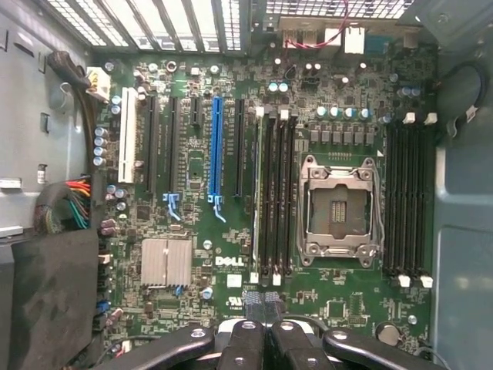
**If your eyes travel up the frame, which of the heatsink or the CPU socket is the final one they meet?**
the CPU socket

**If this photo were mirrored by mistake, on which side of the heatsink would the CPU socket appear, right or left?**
left

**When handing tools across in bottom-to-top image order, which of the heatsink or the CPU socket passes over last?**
the CPU socket

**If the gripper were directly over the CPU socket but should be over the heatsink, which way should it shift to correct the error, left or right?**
left

